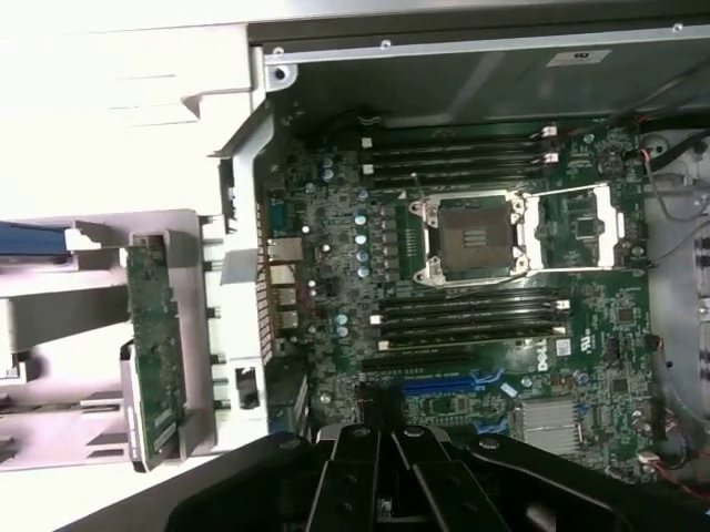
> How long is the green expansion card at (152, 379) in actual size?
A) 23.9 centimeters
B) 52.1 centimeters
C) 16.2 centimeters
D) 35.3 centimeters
C
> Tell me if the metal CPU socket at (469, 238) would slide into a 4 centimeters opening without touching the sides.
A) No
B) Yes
A
